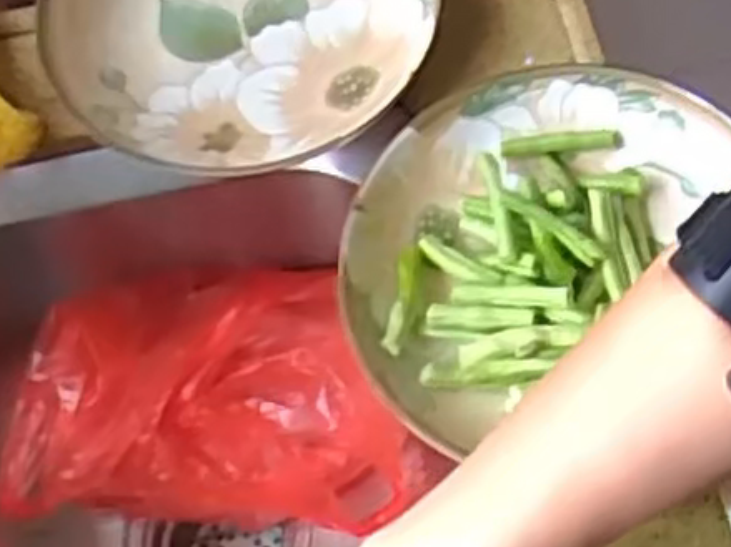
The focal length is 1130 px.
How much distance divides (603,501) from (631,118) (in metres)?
0.238

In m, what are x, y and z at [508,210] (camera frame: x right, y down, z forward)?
(0.063, -0.028, 0.490)

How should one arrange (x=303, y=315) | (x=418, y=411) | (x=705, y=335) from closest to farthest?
(x=705, y=335) < (x=418, y=411) < (x=303, y=315)

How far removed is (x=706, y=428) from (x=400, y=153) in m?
0.232

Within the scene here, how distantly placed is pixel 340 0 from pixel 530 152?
5.52 inches

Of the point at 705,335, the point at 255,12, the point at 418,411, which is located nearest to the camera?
the point at 705,335

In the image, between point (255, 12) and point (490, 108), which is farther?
point (255, 12)

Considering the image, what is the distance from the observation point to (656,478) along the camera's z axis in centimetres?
34.0

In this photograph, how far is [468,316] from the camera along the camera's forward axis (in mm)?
486

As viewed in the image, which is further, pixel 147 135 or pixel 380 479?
pixel 380 479

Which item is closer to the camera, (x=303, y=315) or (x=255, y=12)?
(x=255, y=12)

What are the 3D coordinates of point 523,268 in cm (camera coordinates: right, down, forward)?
(6.9, -0.2, 49.1)

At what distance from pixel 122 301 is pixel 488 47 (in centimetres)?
24.8

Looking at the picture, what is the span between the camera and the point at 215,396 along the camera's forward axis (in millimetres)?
643

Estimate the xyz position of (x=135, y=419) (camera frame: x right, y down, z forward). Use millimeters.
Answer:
(-122, 78, 629)

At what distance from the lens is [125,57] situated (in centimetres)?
59.6

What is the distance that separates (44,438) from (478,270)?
0.258 meters

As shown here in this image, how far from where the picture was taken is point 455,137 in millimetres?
535

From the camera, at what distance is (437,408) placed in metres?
0.481

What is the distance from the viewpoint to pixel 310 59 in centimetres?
58.0

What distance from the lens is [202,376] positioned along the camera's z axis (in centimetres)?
64.3

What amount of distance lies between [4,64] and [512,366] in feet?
1.081

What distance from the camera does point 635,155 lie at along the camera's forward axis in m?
0.526
